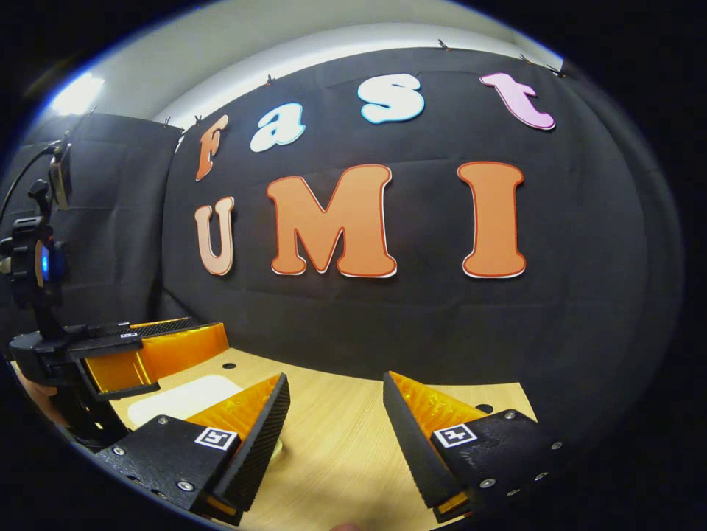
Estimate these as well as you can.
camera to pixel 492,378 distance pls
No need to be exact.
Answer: Approx. 50 centimetres.
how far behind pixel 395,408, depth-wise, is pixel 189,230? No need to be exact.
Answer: Approx. 69 centimetres.
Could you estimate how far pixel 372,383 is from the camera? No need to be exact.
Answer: Approx. 62 centimetres.
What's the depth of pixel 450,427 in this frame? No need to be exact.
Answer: Approx. 7 centimetres.
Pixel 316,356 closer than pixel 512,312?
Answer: No.
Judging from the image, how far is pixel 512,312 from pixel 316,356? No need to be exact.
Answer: Approx. 57 centimetres.
